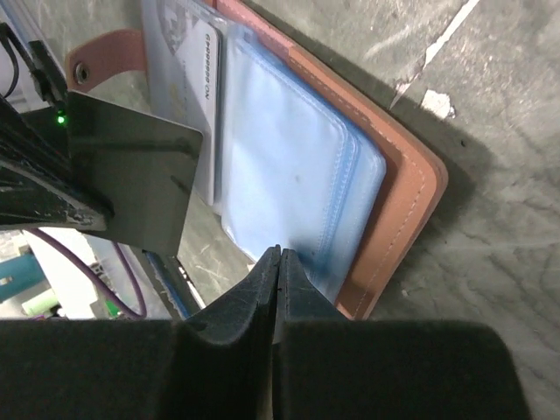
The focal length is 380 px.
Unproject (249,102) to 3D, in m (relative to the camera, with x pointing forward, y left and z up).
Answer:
(0.130, 0.010, 0.037)

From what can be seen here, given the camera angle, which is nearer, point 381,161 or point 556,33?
point 556,33

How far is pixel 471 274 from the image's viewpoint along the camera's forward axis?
9.6 centimetres

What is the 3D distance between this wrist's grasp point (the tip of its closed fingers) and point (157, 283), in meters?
0.279

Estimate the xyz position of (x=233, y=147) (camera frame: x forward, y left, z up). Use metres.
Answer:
(0.151, 0.018, 0.025)

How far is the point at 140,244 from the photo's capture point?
204mm

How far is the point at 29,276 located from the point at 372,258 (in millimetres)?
2712

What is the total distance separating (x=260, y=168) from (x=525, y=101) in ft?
0.291

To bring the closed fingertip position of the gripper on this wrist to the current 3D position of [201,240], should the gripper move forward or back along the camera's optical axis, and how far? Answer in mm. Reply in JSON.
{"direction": "forward", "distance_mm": 99}

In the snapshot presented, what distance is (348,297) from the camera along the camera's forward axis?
4.98 inches

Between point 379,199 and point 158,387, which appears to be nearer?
point 158,387

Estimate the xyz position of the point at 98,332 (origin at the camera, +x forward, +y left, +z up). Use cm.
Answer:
(3.3, 1.6, -1.1)

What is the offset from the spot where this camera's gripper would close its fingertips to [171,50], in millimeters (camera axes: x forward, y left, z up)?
(7, 45, 84)

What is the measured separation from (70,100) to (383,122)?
133 mm

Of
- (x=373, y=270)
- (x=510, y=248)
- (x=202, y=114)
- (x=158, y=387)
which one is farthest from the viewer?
(x=202, y=114)

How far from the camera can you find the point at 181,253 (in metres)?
0.299

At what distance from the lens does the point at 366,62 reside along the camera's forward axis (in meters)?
0.096

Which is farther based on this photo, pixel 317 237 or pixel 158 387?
pixel 317 237

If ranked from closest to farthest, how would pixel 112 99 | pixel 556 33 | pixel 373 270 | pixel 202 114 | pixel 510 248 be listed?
pixel 556 33 < pixel 510 248 < pixel 373 270 < pixel 202 114 < pixel 112 99

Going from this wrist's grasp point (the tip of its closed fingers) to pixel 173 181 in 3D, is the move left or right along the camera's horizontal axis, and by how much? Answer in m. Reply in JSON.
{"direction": "left", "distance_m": 0.050}

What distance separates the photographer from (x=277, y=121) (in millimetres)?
122

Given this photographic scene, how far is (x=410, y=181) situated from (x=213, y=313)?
0.181 feet

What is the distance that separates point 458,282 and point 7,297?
282.5cm

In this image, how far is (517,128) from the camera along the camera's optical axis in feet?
0.242

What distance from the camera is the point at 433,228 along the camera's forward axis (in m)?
0.100

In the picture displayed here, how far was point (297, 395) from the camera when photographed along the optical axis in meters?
0.029

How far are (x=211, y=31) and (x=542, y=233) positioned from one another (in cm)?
11.5
